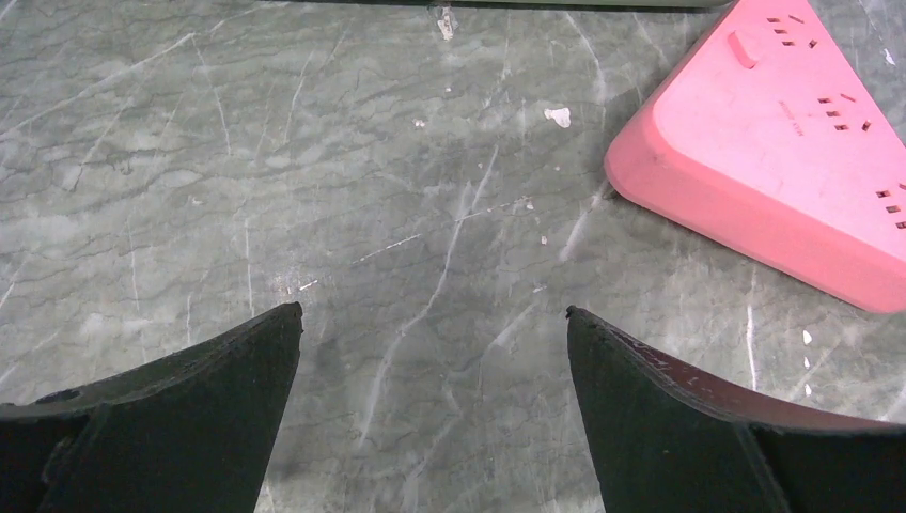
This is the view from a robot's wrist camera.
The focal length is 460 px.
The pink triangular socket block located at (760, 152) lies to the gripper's right.
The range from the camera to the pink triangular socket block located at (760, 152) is 6 inches.
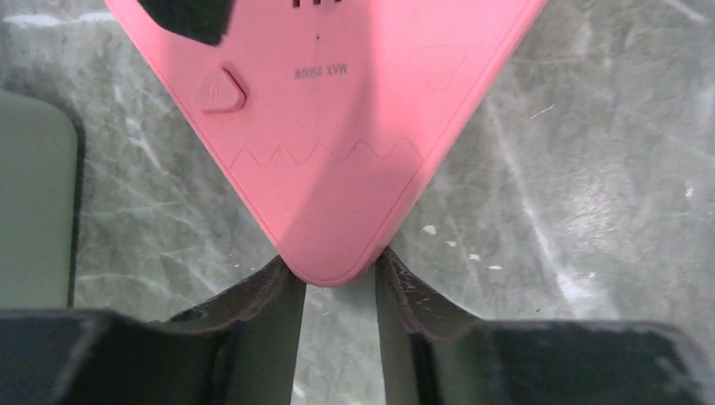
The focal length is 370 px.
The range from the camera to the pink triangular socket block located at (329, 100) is 4 inches.
